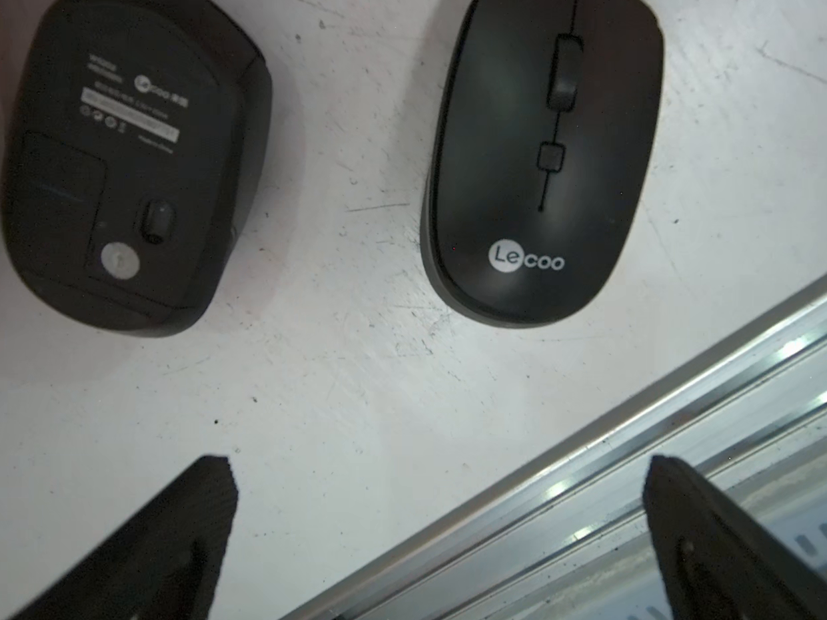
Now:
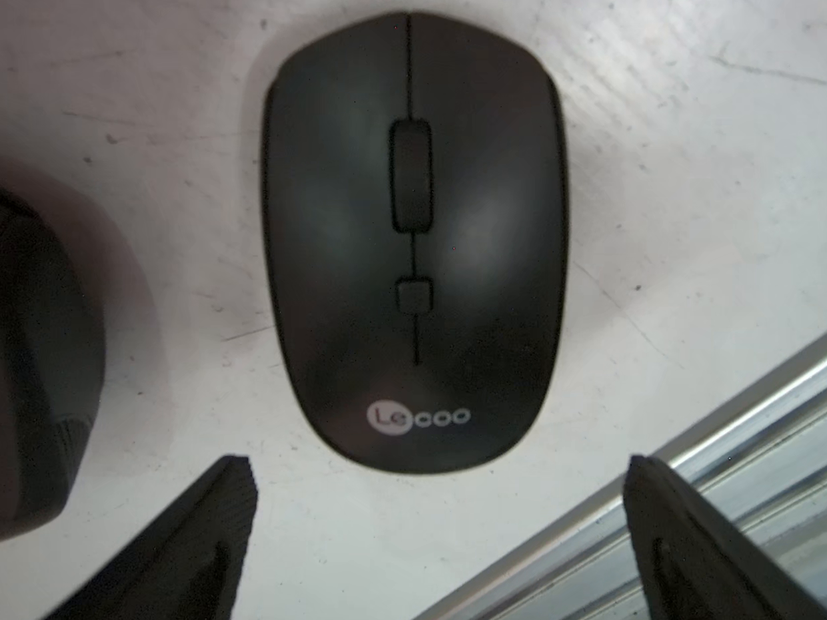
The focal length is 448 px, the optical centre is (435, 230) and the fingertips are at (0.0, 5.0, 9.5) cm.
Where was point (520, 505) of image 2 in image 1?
[543, 416]
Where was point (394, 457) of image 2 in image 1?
[497, 296]
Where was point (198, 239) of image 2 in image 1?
[358, 118]
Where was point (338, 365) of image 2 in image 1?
[478, 207]
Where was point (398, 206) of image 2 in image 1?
[553, 90]
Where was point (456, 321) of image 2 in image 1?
[572, 186]
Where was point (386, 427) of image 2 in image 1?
[500, 264]
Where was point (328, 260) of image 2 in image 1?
[494, 118]
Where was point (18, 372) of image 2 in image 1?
[229, 173]
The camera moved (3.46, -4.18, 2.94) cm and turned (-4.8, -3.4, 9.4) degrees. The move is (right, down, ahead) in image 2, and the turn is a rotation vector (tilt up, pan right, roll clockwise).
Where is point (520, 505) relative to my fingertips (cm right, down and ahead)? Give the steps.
Same point in image 1: (543, 416)
Lens distortion: small
Corrected for the turn = (543, 416) rotated by (4.8, 3.4, -9.4) degrees = (594, 355)
Disparity in y = 355 - 505 = -150 px
Pixels from centre = 355 - 230 = 125 px
Depth = (focal length · move down - pixels from centre · move ahead) / disparity = (448 · (-4.18) - 125 · 2.94) / (-150) = (-1872.64 - 367.5) / (-150) = -2240.14 / (-150) = 14.9 cm
Right of the camera ≈ 2.8 cm
Down from the camera ≈ 8.6 cm
Offset = (right, down, depth) - fingertips = (2.8, 8.6, 14.9) - (0.0, 5.0, 9.5) = (2.8, 3.6, 5.4) cm
Would the fingertips close on that exact spot? no
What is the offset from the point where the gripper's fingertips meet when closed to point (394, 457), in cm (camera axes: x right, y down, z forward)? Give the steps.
Same point in image 1: (497, 296)
Lens distortion: small
Corrected for the turn = (497, 296) rotated by (4.8, 3.4, -9.4) degrees = (531, 246)
Disparity in y = 246 - 457 = -211 px
Pixels from centre = 246 - 230 = 16 px
Depth = (focal length · move down - pixels from centre · move ahead) / disparity = (448 · (-4.18) - 16 · 2.94) / (-211) = (-1872.64 - 47.04) / (-211) = -1919.68 / (-211) = 9.1 cm
Right of the camera ≈ -0.8 cm
Down from the camera ≈ 4.3 cm
Offset = (right, down, depth) - fingertips = (-0.8, 4.3, 9.1) - (0.0, 5.0, 9.5) = (-0.8, -0.7, -0.4) cm
Would the fingertips close on that exact spot? yes
